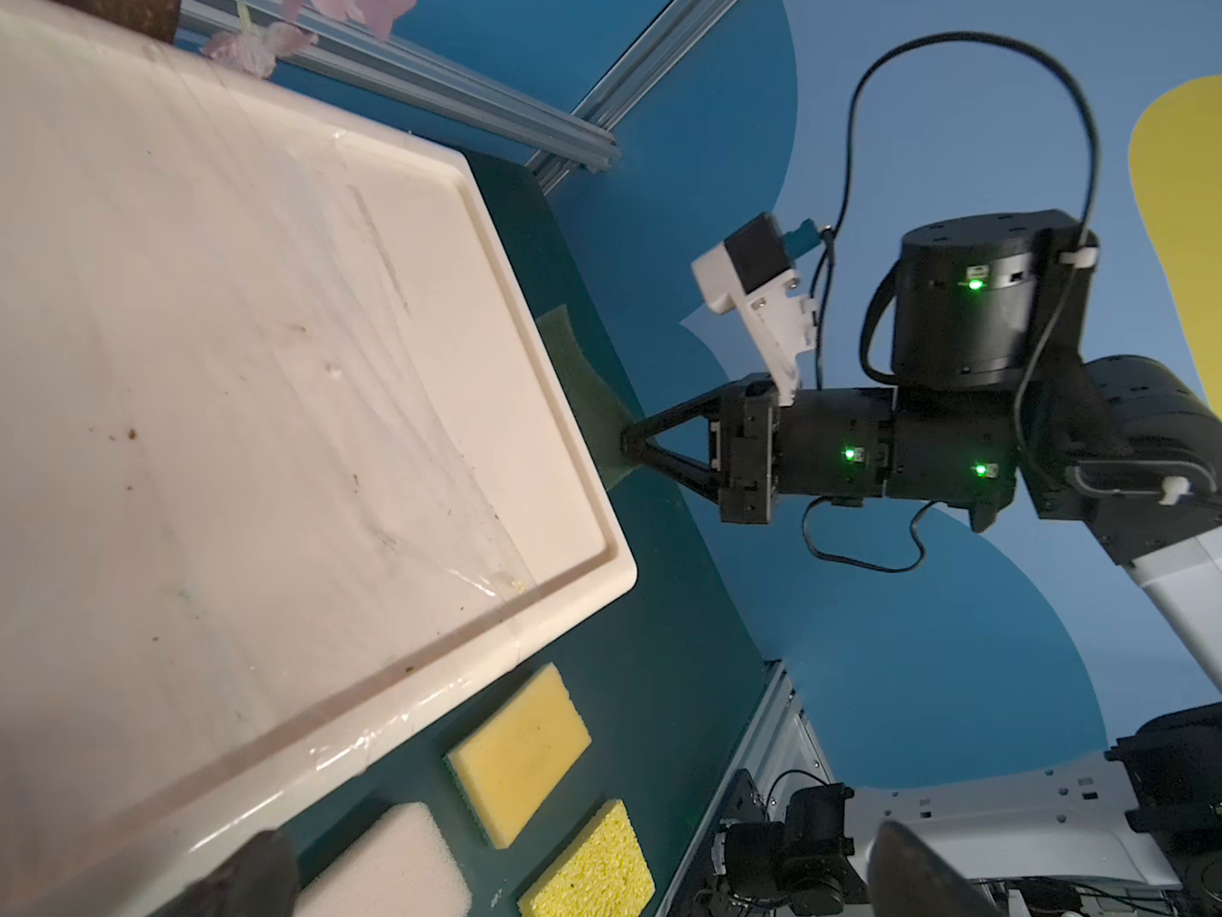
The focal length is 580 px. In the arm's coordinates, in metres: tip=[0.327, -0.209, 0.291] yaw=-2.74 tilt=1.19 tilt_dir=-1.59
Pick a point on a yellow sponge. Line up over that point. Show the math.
Yellow sponge: pixel (587, 899)
Spot straight below the gripper: (398, 842)
Gap right in the image ≈ 0.285 m
Gap up in the image ≈ -0.020 m
Image right, in the arm's axes = (cos(yaw), sin(yaw)) = (cos(-2.74), sin(-2.74)) = (-0.920, -0.391)
Image up, in the arm's axes = (-sin(yaw), cos(yaw)) = (0.391, -0.920)
Move = gap right · image right + gap up · image up = 0.285 · (-0.920, -0.391) + (-0.020) · (0.391, -0.920) = (-0.270, -0.093) m
Goal = tip + move = (0.327, -0.209) + (-0.270, -0.093) = (0.057, -0.302) m
Distance to move = √((-0.270)² + (-0.093)²) = 0.286 m
Lined up to begin with (within 0.02 m)? 0.286 ≥ 0.02, so no
